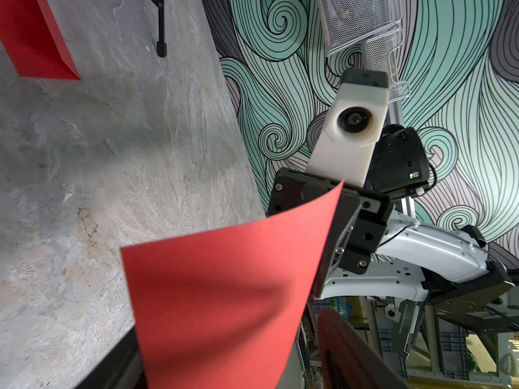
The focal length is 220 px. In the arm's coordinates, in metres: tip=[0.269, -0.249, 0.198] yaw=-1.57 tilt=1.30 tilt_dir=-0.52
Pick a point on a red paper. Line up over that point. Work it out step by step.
Red paper: pixel (18, 11)
Spot straight below the gripper: (24, 325)
Error right in the picture ≈ -0.106 m
Error up in the picture ≈ 0.247 m
Picture right, in the arm's axes = (cos(yaw), sin(yaw)) = (cos(-1.57), sin(-1.57)) = (0.001, -1.000)
Picture up, in the arm's axes = (-sin(yaw), cos(yaw)) = (1.000, 0.001)
Move = error right · picture right + error up · picture up = -0.106 · (0.001, -1.000) + 0.247 · (1.000, 0.001) = (0.247, 0.106) m
Goal = tip + move = (0.269, -0.249) + (0.247, 0.106) = (0.516, -0.143) m
Distance to move = √(0.247² + 0.106²) = 0.269 m
Already lined up (within 0.02 m)? 0.269 ≥ 0.02, so no
